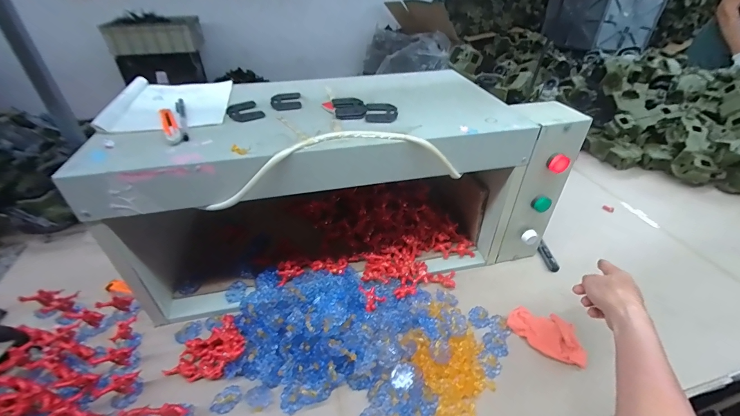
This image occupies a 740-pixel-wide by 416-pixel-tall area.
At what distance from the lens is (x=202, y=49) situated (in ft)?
7.354

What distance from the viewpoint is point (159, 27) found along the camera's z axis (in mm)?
2050

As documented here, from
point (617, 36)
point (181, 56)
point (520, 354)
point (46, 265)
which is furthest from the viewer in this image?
point (181, 56)

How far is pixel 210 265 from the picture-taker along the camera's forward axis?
582 millimetres

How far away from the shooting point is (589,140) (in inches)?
37.26

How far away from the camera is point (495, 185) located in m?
0.551

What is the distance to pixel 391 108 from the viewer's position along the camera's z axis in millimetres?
497

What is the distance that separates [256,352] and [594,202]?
0.781 meters

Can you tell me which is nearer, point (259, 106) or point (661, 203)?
point (259, 106)

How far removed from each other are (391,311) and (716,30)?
222.3 cm

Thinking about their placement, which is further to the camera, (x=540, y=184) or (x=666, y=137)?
(x=666, y=137)

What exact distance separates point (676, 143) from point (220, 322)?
1131 millimetres

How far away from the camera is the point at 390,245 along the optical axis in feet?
1.986

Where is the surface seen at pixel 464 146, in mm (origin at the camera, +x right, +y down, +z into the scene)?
(130, -85, 453)

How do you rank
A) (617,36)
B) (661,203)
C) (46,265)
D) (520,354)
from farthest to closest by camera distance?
(617,36)
(661,203)
(46,265)
(520,354)

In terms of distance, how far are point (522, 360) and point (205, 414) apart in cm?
43.7

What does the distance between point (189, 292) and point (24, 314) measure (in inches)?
9.64

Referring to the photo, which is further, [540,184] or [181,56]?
[181,56]

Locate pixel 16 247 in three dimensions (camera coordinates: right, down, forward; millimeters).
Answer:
(-682, 77, 631)

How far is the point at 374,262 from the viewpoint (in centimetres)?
58.8

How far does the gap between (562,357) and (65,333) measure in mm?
717

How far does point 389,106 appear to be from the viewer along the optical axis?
503 mm

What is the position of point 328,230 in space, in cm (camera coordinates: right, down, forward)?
(-8.4, 4.6, 66.5)
